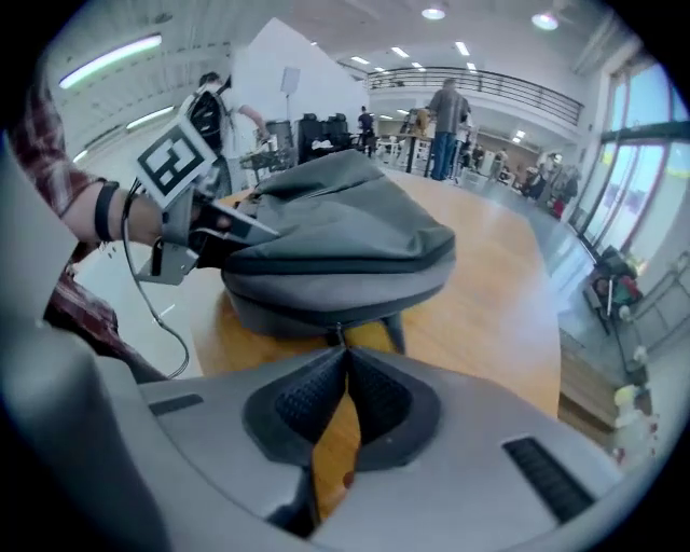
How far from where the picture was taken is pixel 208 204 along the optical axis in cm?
13.1

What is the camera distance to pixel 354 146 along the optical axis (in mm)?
3112

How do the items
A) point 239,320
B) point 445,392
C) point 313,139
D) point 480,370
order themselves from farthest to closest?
1. point 313,139
2. point 239,320
3. point 480,370
4. point 445,392

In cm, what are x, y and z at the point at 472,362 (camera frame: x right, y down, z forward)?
(13.2, 9.9, 13.5)

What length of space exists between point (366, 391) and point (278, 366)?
0.173ft

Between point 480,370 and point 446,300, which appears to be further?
point 446,300

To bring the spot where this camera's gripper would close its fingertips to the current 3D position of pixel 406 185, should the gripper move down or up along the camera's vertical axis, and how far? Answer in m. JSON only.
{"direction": "up", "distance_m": 0.393}

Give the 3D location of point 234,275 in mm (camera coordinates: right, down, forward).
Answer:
(-129, 6, 162)

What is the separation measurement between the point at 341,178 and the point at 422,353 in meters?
0.351

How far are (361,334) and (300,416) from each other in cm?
10.8

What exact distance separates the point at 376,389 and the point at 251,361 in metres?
0.137

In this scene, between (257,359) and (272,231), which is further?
(272,231)

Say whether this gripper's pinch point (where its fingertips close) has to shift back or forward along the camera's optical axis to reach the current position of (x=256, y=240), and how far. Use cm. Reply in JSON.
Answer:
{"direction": "forward", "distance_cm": 8.1}

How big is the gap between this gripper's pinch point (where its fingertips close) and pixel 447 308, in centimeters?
15.5

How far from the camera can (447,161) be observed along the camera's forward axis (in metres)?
2.069

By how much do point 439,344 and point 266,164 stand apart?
1871 millimetres

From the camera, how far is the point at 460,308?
0.606ft

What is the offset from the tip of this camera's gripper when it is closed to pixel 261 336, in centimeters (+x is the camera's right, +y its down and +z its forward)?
(-9.1, 2.2, 5.5)

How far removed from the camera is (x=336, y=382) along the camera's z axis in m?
0.092

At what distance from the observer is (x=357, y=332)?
163mm

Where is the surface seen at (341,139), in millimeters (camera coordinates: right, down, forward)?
(-161, -2761, 2907)

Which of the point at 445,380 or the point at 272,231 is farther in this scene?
the point at 272,231

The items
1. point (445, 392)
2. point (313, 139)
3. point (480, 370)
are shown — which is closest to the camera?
point (445, 392)

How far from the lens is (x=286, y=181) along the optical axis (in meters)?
0.335

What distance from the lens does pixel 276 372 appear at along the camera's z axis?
0.067m

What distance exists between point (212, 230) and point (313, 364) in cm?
17.6

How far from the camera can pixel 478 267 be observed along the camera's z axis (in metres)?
0.241
